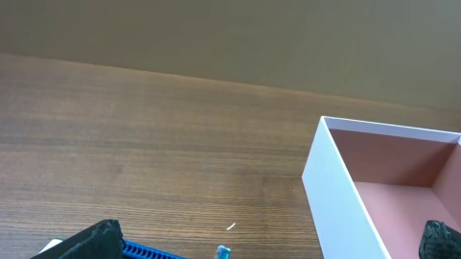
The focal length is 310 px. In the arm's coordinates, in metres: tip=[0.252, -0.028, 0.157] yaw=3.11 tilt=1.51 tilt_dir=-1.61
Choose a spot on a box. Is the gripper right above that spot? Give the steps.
Box: at (349, 230)
Going straight down, the gripper lands: below the image
Error right in the image ~ 0.086 m
Error up in the image ~ 0.113 m
Image right, in the arm's axes = (cos(yaw), sin(yaw)) = (cos(3.11), sin(3.11)) = (-1.000, 0.032)
Image up, in the arm's axes = (-sin(yaw), cos(yaw)) = (-0.032, -1.000)
Move = error right * image right + error up * image up = 0.086 * (-1.000, 0.032) + 0.113 * (-0.032, -1.000) = (-0.090, -0.110) m
New position = tip + move = (0.252, -0.028) + (-0.090, -0.110) = (0.162, -0.138) m
Distance to move = sqrt((-0.090)**2 + (-0.110)**2) = 0.142 m
Lined up (within 0.02 m)? 0.142 >= 0.02, so no
